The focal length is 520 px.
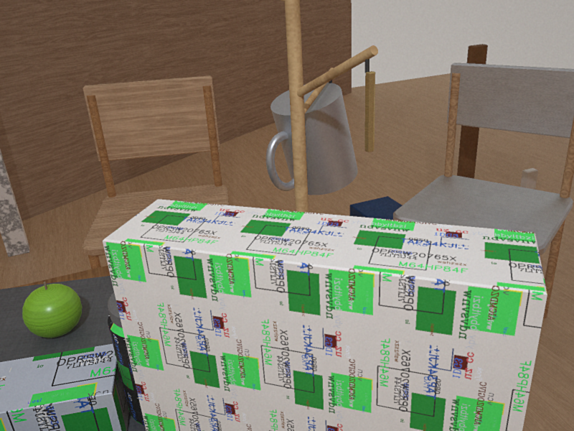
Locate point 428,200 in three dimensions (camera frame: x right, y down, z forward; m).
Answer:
(0.457, -0.047, 1.687)

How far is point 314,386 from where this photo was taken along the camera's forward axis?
265 millimetres

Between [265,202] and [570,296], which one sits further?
[265,202]

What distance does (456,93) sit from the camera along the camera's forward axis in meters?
1.737

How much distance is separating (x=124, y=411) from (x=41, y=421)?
0.251ft

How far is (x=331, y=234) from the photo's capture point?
0.853ft

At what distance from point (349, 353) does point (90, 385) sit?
0.330 metres

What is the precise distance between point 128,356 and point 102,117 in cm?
143.6

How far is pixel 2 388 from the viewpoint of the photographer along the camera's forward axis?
1.597 ft

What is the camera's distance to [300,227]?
0.883 feet

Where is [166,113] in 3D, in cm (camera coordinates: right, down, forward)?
(-40.9, -34.5, 178.1)

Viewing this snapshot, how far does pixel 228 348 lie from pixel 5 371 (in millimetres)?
349

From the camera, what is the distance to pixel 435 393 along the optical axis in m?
0.243

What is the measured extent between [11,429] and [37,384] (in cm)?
4.2

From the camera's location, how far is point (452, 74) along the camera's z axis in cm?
172.2

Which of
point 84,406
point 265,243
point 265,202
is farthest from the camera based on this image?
point 265,202

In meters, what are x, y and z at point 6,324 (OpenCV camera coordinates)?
(-0.374, 0.145, 0.696)

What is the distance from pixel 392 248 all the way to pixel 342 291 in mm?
31

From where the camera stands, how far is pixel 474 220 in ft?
5.049

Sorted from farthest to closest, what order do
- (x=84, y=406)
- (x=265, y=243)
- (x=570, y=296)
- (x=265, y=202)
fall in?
1. (x=265, y=202)
2. (x=570, y=296)
3. (x=84, y=406)
4. (x=265, y=243)

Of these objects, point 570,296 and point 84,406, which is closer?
point 84,406

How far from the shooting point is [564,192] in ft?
5.385
